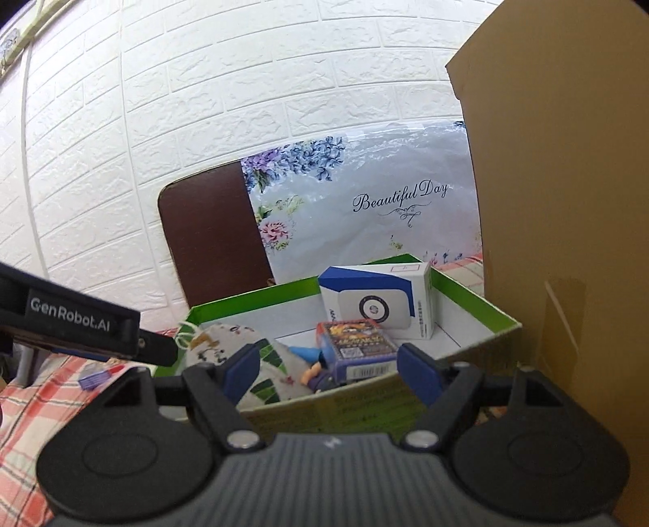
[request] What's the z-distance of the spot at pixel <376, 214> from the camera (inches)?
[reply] The camera is 19in from the spot at pixel <376, 214>.
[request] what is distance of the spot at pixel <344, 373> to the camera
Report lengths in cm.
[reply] Roughly 22cm.
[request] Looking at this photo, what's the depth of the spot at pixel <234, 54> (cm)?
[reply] It's about 39cm away.
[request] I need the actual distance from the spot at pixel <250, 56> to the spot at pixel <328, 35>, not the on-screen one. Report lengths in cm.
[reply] approx 14cm
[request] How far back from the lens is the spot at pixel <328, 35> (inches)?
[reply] That's 16in.
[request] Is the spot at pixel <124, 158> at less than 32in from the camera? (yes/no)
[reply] Yes.
